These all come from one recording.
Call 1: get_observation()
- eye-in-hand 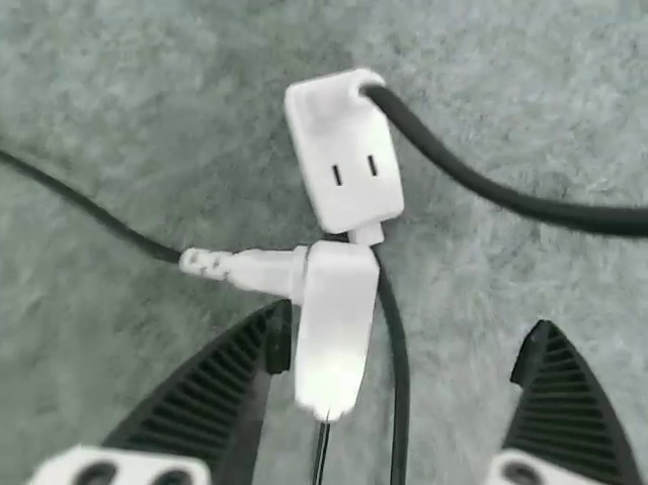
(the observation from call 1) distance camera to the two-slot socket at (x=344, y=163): 14.6 cm
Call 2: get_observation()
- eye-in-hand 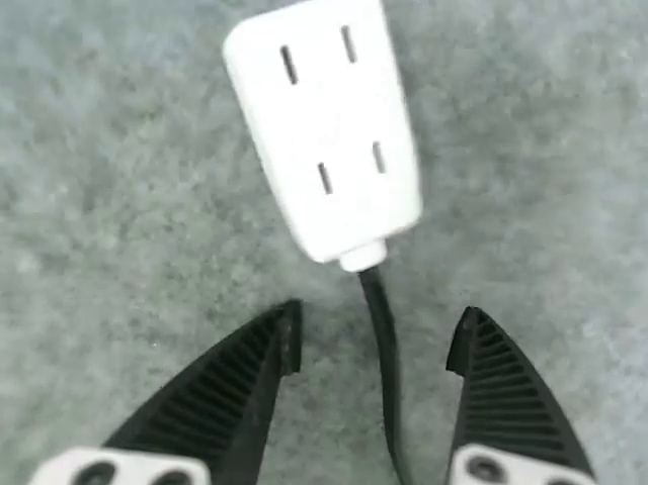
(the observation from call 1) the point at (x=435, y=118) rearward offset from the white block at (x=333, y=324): 3.0 cm
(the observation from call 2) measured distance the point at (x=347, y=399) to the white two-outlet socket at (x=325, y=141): 7.2 cm
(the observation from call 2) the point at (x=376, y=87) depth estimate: 8.2 cm
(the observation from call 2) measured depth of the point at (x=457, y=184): 11.5 cm
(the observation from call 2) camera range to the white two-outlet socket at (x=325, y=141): 8.1 cm
